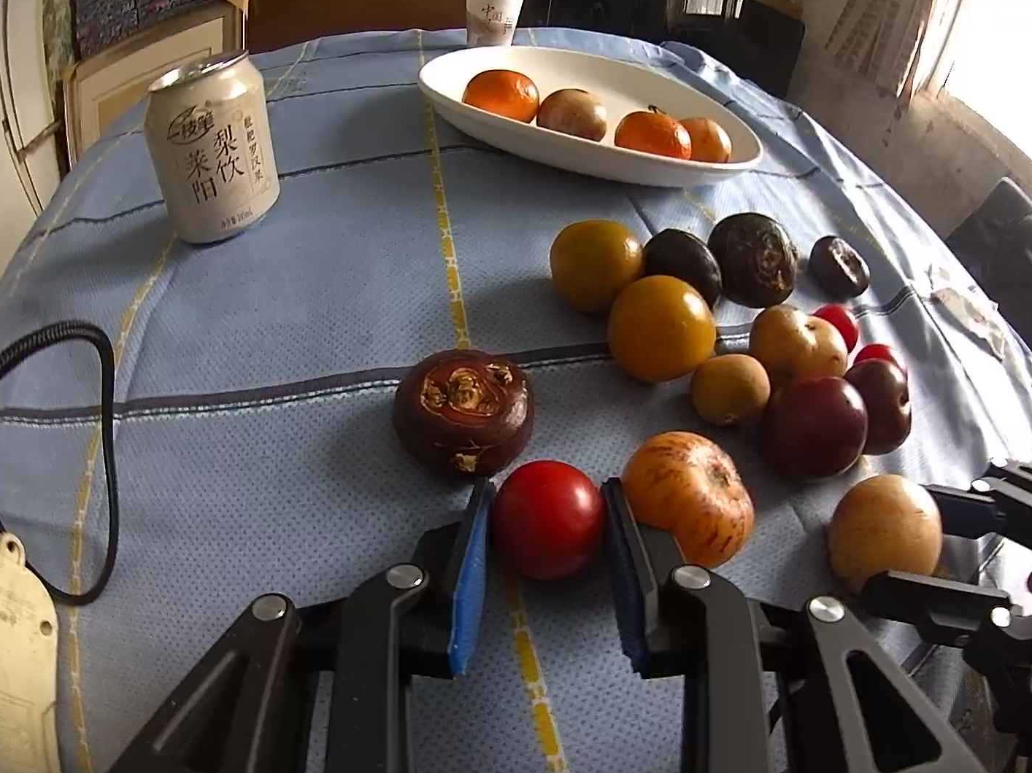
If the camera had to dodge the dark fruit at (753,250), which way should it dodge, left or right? Left
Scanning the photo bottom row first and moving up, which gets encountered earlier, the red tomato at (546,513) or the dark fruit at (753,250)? The red tomato
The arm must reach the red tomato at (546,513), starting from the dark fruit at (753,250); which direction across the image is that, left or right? Left
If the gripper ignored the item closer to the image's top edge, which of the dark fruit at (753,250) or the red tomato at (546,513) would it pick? The red tomato
